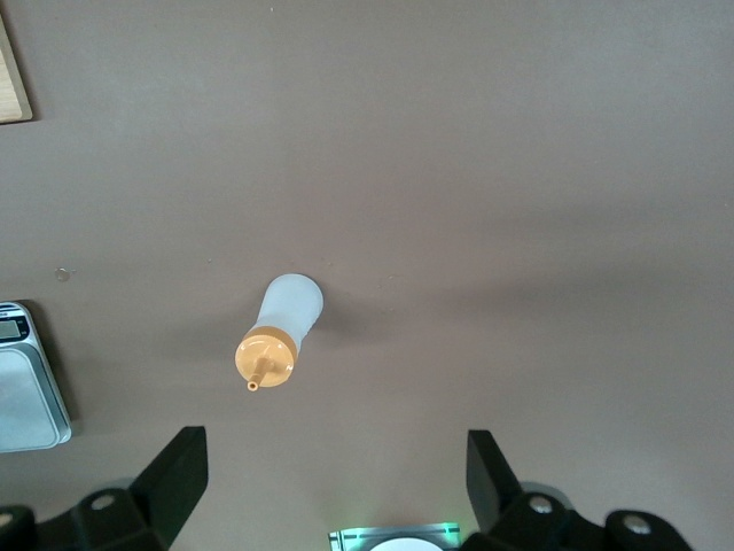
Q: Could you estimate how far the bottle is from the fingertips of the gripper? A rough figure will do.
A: Distance is 25 centimeters.
